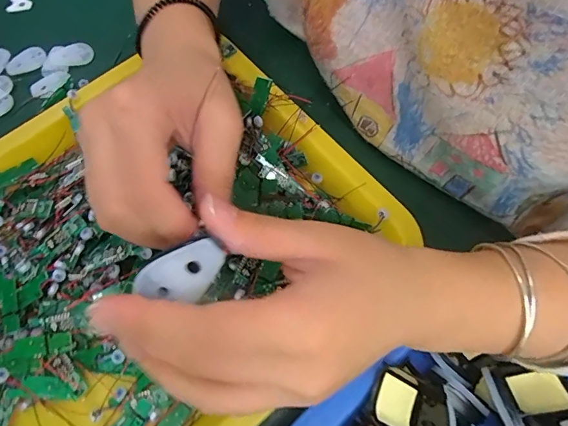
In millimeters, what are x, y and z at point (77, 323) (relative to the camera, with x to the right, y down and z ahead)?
(-133, 70, 260)

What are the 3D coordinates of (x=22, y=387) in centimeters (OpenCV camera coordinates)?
(-16.4, 10.8, 25.2)

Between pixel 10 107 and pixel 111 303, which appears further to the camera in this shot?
pixel 10 107

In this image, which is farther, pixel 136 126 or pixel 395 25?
pixel 395 25

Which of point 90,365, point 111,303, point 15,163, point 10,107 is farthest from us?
point 10,107

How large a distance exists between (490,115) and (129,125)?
0.618 feet

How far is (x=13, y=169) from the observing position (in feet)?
0.95

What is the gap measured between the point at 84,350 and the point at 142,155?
6.90 inches

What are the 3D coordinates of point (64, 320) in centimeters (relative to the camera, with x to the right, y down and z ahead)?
(-14.0, 6.8, 25.7)

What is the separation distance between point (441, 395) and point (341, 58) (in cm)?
21.1

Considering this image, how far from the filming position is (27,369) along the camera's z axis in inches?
10.03

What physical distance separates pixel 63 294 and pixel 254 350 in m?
0.18

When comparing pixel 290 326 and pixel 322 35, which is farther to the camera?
pixel 322 35

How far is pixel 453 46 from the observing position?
22.0 cm

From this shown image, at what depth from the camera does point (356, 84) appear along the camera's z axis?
285mm

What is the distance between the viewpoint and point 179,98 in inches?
6.59

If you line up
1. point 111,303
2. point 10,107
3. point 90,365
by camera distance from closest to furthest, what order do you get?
point 111,303, point 90,365, point 10,107

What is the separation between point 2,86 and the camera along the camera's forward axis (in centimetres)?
33.0

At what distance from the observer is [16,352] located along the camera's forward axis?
0.25m

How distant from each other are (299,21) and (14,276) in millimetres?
287

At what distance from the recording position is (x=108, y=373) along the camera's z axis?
258 mm

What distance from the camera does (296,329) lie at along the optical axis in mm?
151

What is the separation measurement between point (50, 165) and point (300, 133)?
190 mm
